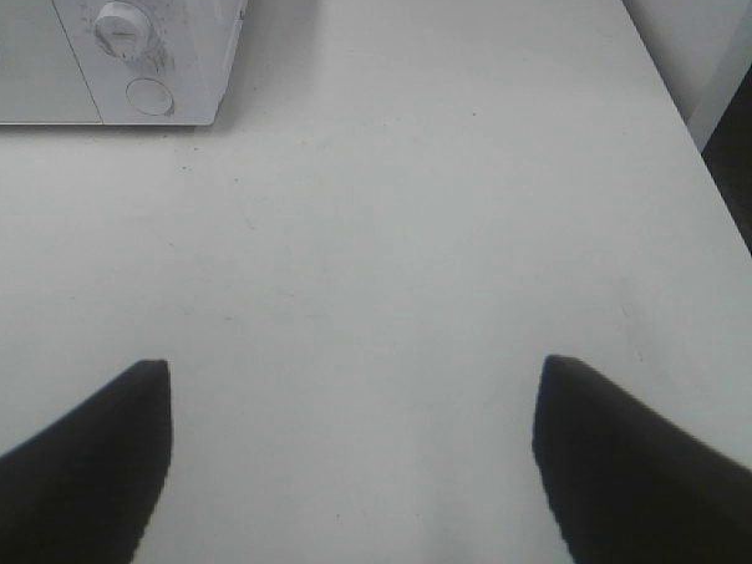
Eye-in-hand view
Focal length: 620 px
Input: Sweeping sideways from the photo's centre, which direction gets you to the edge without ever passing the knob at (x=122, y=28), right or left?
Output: right
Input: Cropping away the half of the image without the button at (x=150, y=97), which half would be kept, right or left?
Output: left
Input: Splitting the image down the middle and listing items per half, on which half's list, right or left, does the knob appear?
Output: left
